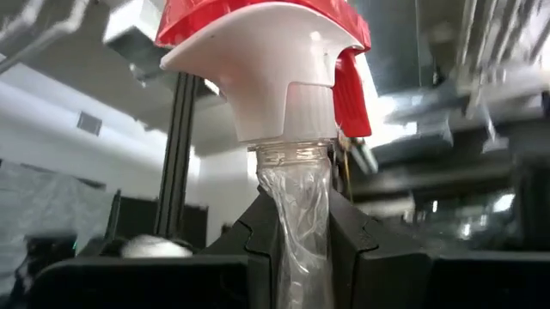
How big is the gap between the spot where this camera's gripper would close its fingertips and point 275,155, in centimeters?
3.2

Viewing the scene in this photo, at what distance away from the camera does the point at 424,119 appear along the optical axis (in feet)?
10.825

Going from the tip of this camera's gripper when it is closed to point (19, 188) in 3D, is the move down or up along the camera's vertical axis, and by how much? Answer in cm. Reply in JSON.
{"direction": "down", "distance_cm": 23.9}

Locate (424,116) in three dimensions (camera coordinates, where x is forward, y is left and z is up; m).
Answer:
(3.240, -1.759, 0.428)

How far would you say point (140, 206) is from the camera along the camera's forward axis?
2.841 metres

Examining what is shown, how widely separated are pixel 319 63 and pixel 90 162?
302.0 cm

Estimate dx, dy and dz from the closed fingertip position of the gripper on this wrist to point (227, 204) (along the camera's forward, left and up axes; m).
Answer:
(3.364, 0.578, -0.622)

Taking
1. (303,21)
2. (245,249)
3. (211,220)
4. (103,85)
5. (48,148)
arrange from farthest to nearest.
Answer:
(211,220) > (103,85) > (48,148) > (303,21) > (245,249)

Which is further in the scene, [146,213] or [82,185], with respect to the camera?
[146,213]

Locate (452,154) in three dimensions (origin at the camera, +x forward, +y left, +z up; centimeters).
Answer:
(337.1, -217.9, -2.3)

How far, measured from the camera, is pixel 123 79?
8.513 ft

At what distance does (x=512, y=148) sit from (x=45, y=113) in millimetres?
4841

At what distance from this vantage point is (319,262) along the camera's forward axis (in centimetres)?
7.8

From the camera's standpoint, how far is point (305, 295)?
0.251 feet

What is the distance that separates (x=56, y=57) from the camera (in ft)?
7.635

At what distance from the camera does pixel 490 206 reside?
10.433 feet

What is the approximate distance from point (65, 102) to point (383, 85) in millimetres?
3055

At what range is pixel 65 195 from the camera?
2.263m

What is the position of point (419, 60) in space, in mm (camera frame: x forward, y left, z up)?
(2518, -1331, 840)

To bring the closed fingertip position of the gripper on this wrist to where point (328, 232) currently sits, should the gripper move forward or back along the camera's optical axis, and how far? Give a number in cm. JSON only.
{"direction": "back", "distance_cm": 3.0}

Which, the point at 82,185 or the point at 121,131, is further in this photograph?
the point at 121,131

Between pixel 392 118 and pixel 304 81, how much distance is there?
138.52 inches

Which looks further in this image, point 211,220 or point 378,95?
point 211,220

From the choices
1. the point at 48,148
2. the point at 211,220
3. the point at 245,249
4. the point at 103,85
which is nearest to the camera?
the point at 245,249

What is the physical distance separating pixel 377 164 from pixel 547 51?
6.130 ft

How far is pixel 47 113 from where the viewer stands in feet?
7.966

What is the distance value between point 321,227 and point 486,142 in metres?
4.090
